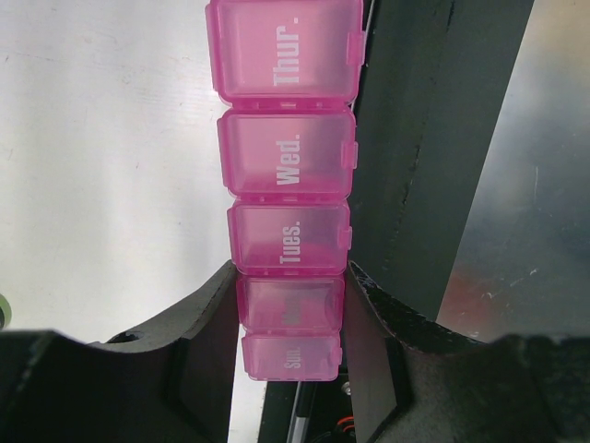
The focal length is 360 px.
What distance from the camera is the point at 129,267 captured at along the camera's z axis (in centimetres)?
31.2

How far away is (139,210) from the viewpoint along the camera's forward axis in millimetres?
299

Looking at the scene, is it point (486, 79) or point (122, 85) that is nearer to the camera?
point (122, 85)

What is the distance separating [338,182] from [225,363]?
6.5cm

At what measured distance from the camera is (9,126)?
0.266m

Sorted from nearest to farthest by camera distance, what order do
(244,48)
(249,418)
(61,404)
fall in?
(61,404)
(244,48)
(249,418)

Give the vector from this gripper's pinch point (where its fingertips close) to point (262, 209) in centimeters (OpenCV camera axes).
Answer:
(-1.0, -2.3, -3.0)

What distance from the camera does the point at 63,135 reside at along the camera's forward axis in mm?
273

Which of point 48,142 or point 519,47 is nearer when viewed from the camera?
point 48,142

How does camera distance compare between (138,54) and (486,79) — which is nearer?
(138,54)

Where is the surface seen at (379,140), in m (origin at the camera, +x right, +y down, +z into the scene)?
(0.070, -0.074, 0.310)

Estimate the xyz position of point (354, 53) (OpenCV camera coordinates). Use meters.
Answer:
(0.016, -0.048, 0.099)

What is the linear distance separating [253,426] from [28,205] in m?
0.303

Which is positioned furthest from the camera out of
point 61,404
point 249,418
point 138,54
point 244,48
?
point 249,418

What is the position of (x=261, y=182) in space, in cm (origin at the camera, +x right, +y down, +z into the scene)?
(-1.1, -1.4, 11.4)

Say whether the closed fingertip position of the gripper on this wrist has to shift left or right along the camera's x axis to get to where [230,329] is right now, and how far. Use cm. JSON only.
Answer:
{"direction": "left", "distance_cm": 2.0}

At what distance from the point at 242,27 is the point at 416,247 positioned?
0.290 m

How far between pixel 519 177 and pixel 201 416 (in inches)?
14.16

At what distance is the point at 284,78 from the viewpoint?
0.101 m

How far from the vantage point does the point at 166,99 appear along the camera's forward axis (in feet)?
0.910

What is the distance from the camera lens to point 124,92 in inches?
10.68

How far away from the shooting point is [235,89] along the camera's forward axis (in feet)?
0.337

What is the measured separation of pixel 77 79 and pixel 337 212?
25.0 cm

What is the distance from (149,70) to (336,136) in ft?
0.729

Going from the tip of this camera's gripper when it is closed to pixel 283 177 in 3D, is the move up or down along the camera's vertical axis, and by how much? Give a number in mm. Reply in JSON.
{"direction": "up", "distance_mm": 33}

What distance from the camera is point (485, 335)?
39.2 centimetres

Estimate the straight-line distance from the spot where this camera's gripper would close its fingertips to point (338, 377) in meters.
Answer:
0.271
